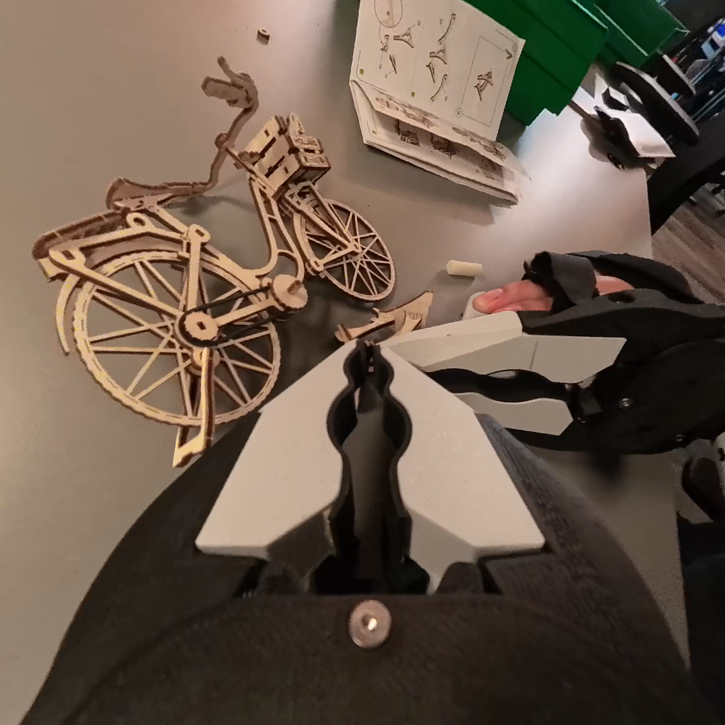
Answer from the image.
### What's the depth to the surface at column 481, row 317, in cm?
Roughly 15.4 cm.

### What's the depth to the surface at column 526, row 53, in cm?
Roughly 39.5 cm.

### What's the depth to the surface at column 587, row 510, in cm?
Roughly 6.7 cm.

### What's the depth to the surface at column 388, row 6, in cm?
Roughly 31.1 cm.

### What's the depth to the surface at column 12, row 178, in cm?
Roughly 16.4 cm.

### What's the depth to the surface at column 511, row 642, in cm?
Roughly 4.5 cm.

